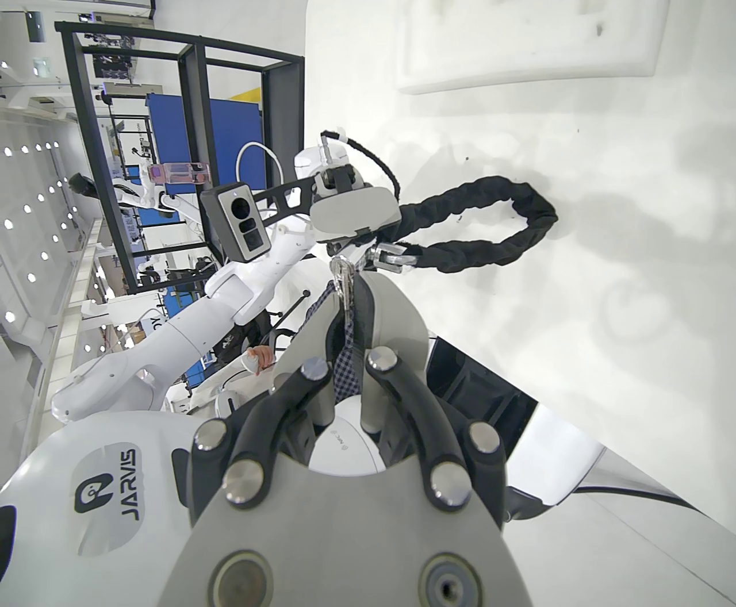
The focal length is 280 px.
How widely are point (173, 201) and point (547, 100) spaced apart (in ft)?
8.01

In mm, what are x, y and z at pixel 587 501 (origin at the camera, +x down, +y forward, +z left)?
(782, 923, -864)

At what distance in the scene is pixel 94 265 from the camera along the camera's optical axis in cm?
470.7

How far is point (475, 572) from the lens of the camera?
4.3cm

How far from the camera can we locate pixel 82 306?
407.9 cm

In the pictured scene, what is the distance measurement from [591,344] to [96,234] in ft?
23.14

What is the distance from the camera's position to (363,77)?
0.49 m

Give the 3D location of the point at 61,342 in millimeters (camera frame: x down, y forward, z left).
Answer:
(748, 3756, 4280)

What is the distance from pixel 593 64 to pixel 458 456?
353 mm

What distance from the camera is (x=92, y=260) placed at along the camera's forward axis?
15.409 feet

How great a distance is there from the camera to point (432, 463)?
0.194ft

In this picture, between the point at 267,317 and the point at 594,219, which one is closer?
the point at 594,219

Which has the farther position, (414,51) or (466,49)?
(414,51)

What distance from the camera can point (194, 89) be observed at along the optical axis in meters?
0.89

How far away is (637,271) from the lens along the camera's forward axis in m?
0.27

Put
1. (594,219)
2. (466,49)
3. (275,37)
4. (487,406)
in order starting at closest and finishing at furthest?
(594,219) < (466,49) < (487,406) < (275,37)

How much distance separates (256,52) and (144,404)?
40.56 inches

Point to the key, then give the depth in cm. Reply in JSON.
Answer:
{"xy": [342, 277], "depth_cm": 12.2}
